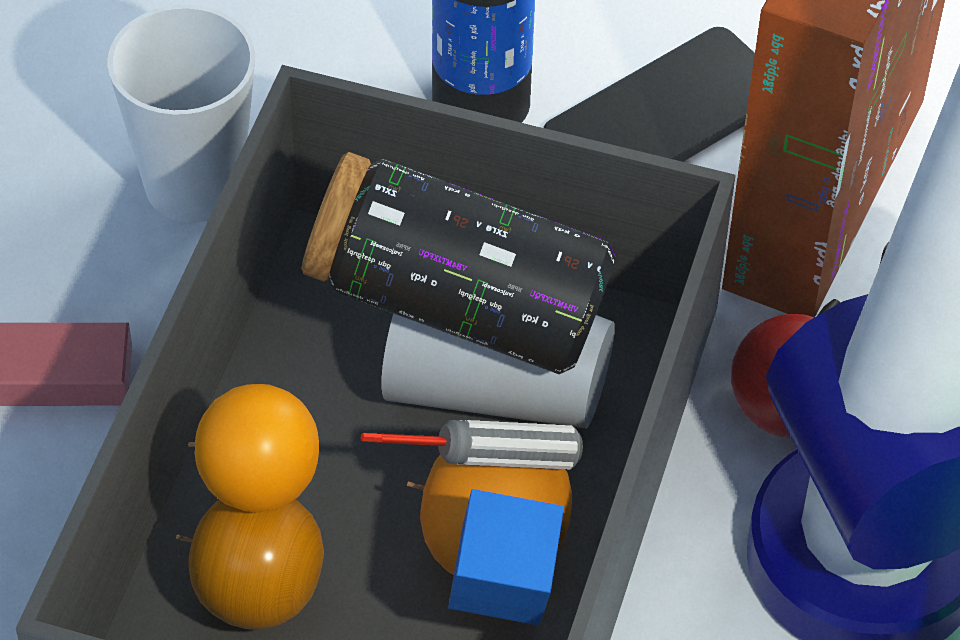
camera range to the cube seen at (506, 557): 1.37 m
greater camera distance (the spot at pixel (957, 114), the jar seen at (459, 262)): the jar seen at (459, 262)
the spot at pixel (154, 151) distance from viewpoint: 1.58 m
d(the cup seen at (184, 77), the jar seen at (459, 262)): 0.28 m
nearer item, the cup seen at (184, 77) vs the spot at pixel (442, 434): the spot at pixel (442, 434)
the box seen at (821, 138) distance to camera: 1.48 m
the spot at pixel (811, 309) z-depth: 1.59 m
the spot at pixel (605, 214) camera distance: 1.56 m
